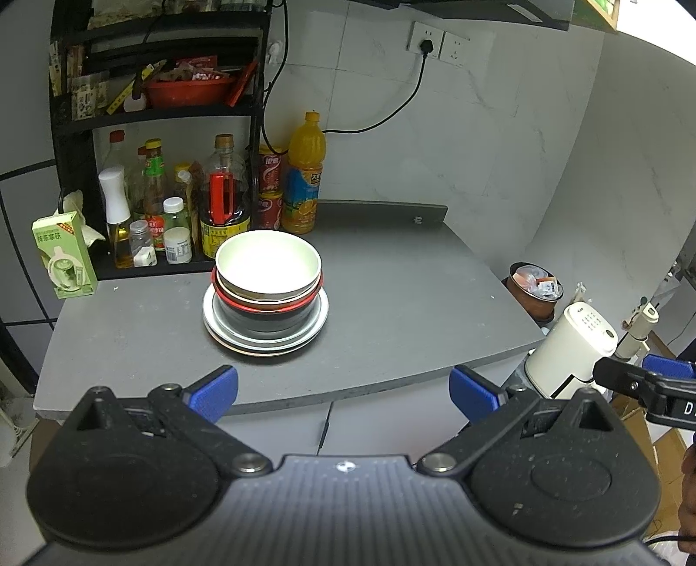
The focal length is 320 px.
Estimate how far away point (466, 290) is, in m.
0.687
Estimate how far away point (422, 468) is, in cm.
5.9
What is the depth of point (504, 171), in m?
0.912
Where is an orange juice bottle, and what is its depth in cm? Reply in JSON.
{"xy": [308, 142], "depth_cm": 60.8}
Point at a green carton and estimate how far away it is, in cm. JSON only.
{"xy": [68, 262], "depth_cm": 41.1}
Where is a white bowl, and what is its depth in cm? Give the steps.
Location: (259, 264)
Edges: (215, 265), (321, 265)
Size in the image = 321 − 215 = 106 px
Physical size ≈ 14.7 cm
Depth = focal length × physical size ÷ size in the image = 320 × 14.7 ÷ 106 = 44.4 cm
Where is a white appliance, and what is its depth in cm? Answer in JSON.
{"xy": [561, 364], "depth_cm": 71.5}
